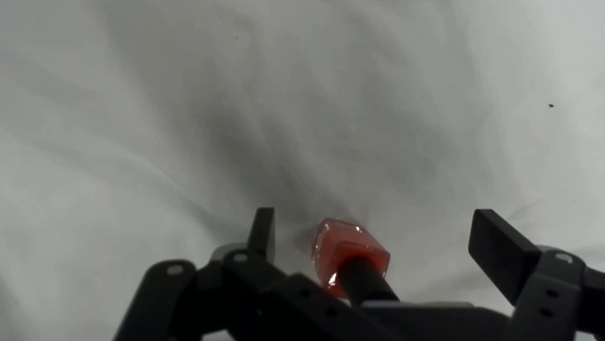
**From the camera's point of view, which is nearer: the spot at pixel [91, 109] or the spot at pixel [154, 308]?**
The spot at pixel [154, 308] is closer.

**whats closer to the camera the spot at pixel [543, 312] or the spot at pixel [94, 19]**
It looks like the spot at pixel [543, 312] is nearer.

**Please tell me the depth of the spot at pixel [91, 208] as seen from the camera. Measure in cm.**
About 19.7 centimeters.

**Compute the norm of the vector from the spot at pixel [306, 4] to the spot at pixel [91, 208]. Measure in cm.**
It's about 15.7 centimeters.

